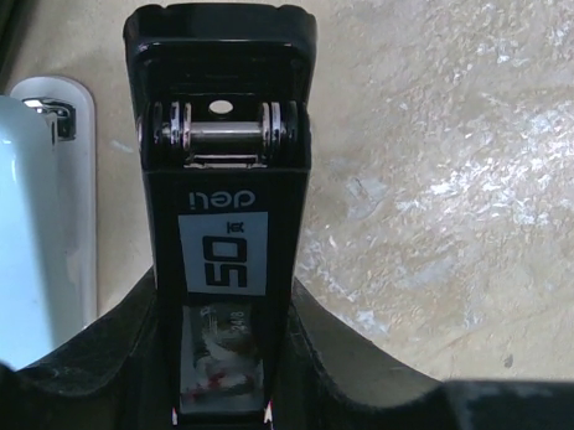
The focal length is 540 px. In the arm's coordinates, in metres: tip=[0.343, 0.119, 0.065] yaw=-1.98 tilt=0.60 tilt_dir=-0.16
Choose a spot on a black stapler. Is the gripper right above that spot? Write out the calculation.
Black stapler: at (226, 215)
Spot straight below the gripper: (221, 303)
Error right in the image ≈ 0.010 m
Error up in the image ≈ 0.039 m
Image right, in the arm's axes = (cos(yaw), sin(yaw)) = (cos(-1.98), sin(-1.98)) = (-0.398, -0.917)
Image up, in the arm's axes = (-sin(yaw), cos(yaw)) = (0.917, -0.398)
Move = error right × image right + error up × image up = 0.010 × (-0.398, -0.917) + 0.039 × (0.917, -0.398) = (0.032, -0.025) m
Goal = tip + move = (0.343, 0.119) + (0.032, -0.025) = (0.375, 0.094) m
Length of the move = √(0.032² + (-0.025)²) = 0.041 m
Lined up (within 0.02 m)? 0.041 ≥ 0.02, so no
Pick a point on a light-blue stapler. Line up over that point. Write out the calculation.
Light-blue stapler: at (17, 226)
Spot straight below the gripper: (221, 303)
Error right in the image ≈ -0.059 m
Error up in the image ≈ 0.019 m
Image right, in the arm's axes = (cos(yaw), sin(yaw)) = (cos(-1.98), sin(-1.98)) = (-0.398, -0.917)
Image up, in the arm's axes = (-sin(yaw), cos(yaw)) = (0.917, -0.398)
Move = error right × image right + error up × image up = -0.059 × (-0.398, -0.917) + 0.019 × (0.917, -0.398) = (0.041, 0.047) m
Goal = tip + move = (0.343, 0.119) + (0.041, 0.047) = (0.384, 0.166) m
Length of the move = √(0.041² + 0.047²) = 0.062 m
Lined up already (within 0.02 m)? 0.062 ≥ 0.02, so no
